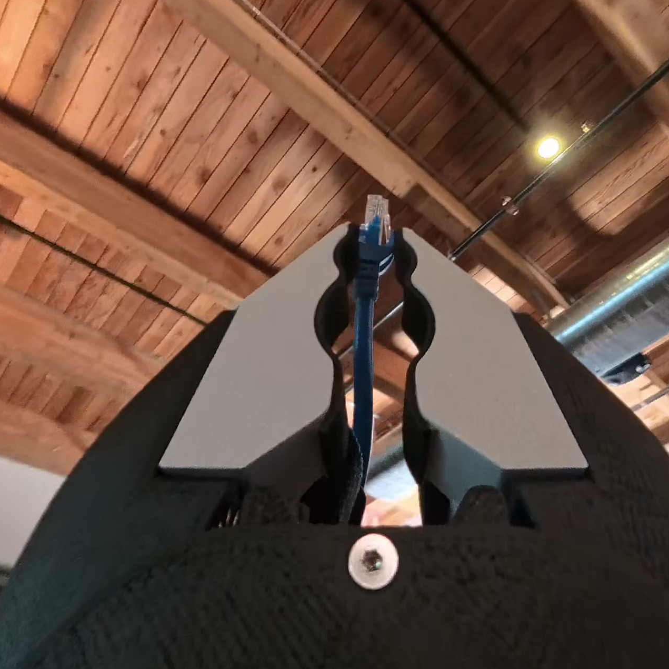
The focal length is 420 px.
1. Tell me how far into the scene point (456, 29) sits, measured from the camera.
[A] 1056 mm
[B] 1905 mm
B
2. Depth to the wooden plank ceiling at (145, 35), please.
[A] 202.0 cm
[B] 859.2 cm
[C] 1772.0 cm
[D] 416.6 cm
A
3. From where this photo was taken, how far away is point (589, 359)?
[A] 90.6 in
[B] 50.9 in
A
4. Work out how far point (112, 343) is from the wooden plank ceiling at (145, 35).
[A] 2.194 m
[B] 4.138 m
A
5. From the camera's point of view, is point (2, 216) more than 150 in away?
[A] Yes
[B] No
B
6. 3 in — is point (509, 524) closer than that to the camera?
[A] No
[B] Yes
B
